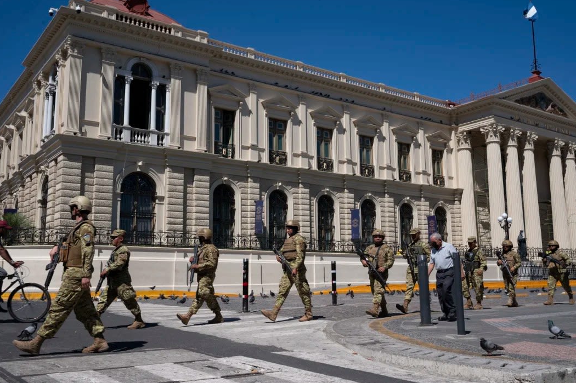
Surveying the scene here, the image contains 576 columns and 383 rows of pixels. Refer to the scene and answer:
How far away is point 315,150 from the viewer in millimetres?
33553

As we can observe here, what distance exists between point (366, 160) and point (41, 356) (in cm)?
3073

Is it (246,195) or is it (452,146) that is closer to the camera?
(246,195)

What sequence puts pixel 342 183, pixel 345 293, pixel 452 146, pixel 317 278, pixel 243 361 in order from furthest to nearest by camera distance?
pixel 452 146 > pixel 342 183 > pixel 317 278 > pixel 345 293 > pixel 243 361

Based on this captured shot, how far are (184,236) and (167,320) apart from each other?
14893 mm

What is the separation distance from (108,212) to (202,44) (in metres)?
9.73

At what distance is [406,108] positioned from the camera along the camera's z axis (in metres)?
38.5

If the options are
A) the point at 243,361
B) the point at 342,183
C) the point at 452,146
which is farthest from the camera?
the point at 452,146

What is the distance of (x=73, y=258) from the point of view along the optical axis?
7.32 meters

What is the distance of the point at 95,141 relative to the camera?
25.2 metres

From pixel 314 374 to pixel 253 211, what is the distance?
24218 mm

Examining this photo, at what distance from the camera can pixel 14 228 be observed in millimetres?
24162

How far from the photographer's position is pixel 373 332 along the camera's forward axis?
8946 mm

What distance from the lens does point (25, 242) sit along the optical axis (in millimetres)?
22973

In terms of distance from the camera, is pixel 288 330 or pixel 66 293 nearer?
pixel 66 293

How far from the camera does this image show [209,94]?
97.0 ft

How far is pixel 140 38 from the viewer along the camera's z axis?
88.6ft

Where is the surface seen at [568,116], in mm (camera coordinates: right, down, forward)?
(22526, -6033, 45360)

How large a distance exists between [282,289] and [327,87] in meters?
24.8

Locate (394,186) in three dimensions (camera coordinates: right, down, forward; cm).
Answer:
(695, -32, 3682)

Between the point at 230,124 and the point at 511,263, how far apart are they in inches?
721

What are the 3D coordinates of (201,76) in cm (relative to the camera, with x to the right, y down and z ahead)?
(-442, -586, 2895)

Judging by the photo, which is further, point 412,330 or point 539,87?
point 539,87
